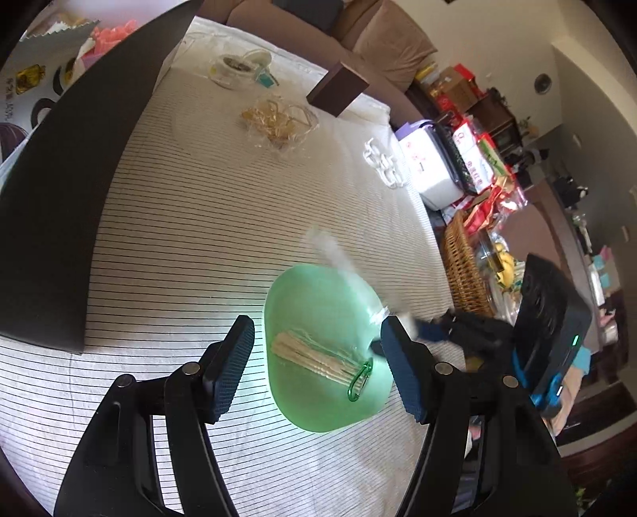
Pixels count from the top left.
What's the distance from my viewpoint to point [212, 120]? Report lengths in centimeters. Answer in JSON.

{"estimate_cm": 21.8}

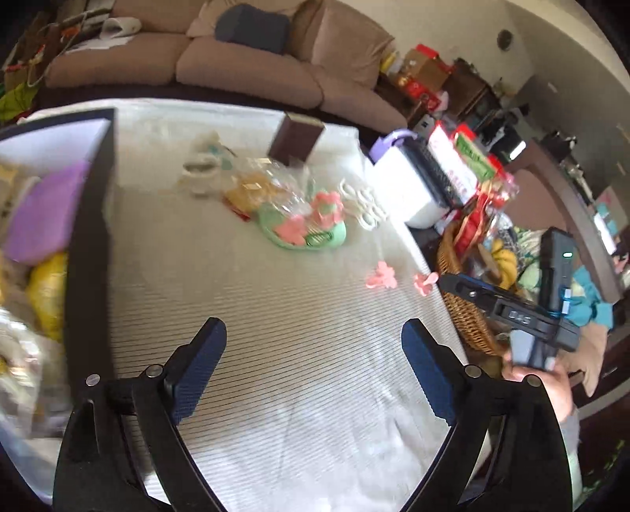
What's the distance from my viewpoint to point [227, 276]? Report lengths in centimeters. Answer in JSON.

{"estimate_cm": 25.6}

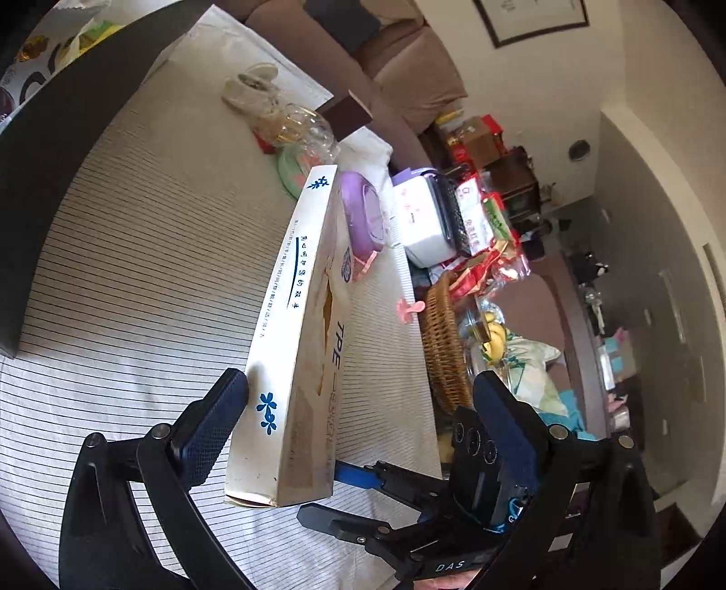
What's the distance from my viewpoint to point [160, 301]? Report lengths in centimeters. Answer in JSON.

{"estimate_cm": 14.9}

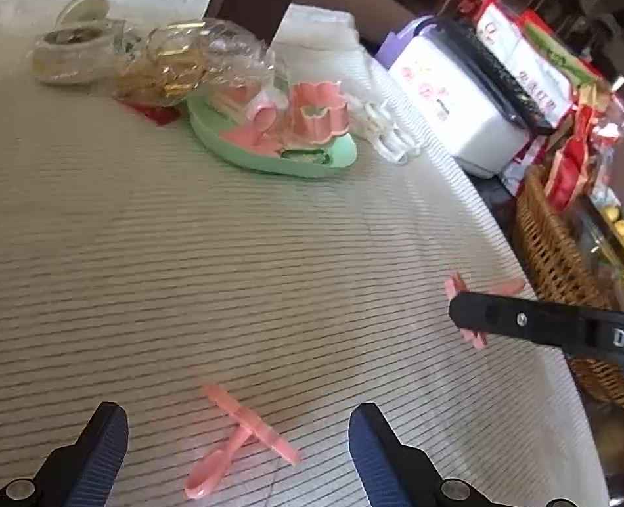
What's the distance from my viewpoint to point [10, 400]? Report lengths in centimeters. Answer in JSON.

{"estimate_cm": 11.4}

